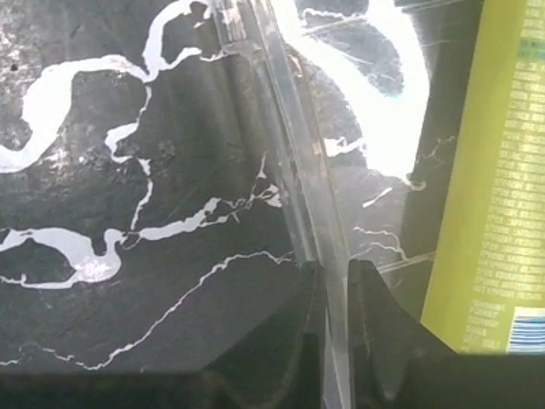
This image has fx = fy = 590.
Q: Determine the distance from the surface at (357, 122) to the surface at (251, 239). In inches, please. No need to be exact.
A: 2 in
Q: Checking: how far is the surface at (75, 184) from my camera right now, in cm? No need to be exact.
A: It's roughly 18 cm from the lens.
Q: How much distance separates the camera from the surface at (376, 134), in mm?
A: Somewhere near 189 mm.
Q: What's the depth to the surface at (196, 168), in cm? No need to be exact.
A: Approximately 18 cm.
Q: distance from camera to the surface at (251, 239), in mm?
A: Close to 193 mm.
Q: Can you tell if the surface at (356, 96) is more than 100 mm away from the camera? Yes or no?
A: Yes.
